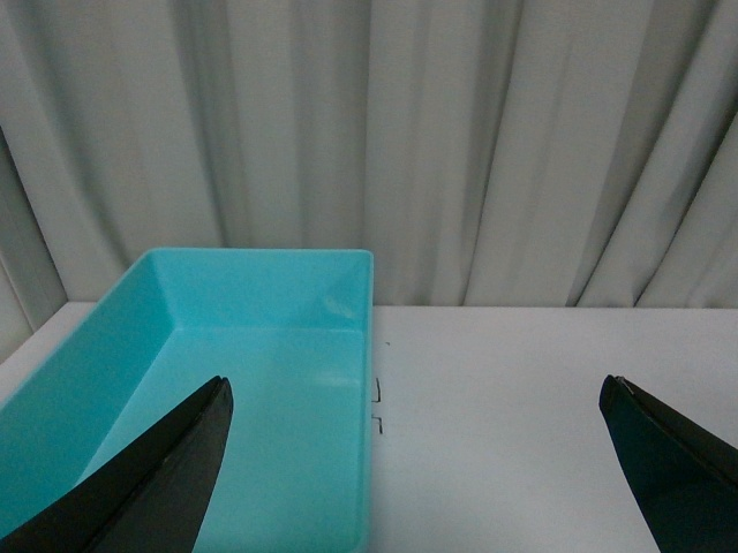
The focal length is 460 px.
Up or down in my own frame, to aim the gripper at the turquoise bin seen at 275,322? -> down
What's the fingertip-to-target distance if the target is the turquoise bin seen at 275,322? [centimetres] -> 44.0
